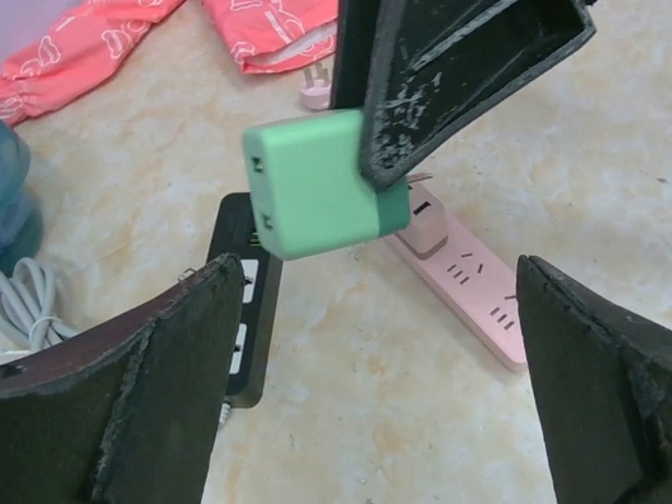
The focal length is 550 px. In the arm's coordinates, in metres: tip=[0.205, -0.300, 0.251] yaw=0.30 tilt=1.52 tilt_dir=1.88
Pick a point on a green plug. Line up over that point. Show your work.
Green plug: at (323, 212)
Where the gripper would land: (441, 460)
Offset right in the image ≈ -0.016 m
Offset up in the image ≈ 0.020 m
Image right, in the arm's axes = (cos(yaw), sin(yaw)) = (cos(0.30), sin(0.30)) = (0.955, 0.296)
Image up, in the arm's axes = (-sin(yaw), cos(yaw)) = (-0.296, 0.955)
Move = offset right · image right + offset up · image up = -0.016 · (0.955, 0.296) + 0.020 · (-0.296, 0.955) = (-0.021, 0.014) m
Target = tip + move = (0.205, -0.300) + (-0.021, 0.014) = (0.184, -0.286) m
Distance to move = √((-0.021)² + 0.014²) = 0.025 m
Lined up before the move (within 0.02 m)? 0.025 ≥ 0.02, so no
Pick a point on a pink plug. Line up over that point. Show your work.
Pink plug: at (315, 82)
Where the gripper would land: (441, 460)
Offset right in the image ≈ -0.095 m
Offset up in the image ≈ 0.323 m
Image right, in the arm's axes = (cos(yaw), sin(yaw)) = (cos(0.30), sin(0.30)) = (0.955, 0.296)
Image up, in the arm's axes = (-sin(yaw), cos(yaw)) = (-0.296, 0.955)
Move = offset right · image right + offset up · image up = -0.095 · (0.955, 0.296) + 0.323 · (-0.296, 0.955) = (-0.186, 0.280) m
Target = tip + move = (0.205, -0.300) + (-0.186, 0.280) = (0.019, -0.020) m
Distance to move = √((-0.186)² + 0.280²) = 0.336 m
Lined up before the move (within 0.02 m)? 0.336 ≥ 0.02, so no
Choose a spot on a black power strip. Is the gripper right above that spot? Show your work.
Black power strip: at (233, 241)
Where the gripper would land: (441, 460)
Offset right in the image ≈ -0.144 m
Offset up in the image ≈ 0.148 m
Image right, in the arm's axes = (cos(yaw), sin(yaw)) = (cos(0.30), sin(0.30)) = (0.955, 0.296)
Image up, in the arm's axes = (-sin(yaw), cos(yaw)) = (-0.296, 0.955)
Move = offset right · image right + offset up · image up = -0.144 · (0.955, 0.296) + 0.148 · (-0.296, 0.955) = (-0.181, 0.099) m
Target = tip + move = (0.205, -0.300) + (-0.181, 0.099) = (0.024, -0.201) m
Distance to move = √((-0.181)² + 0.099²) = 0.206 m
Lined up (within 0.02 m)? 0.206 ≥ 0.02, so no
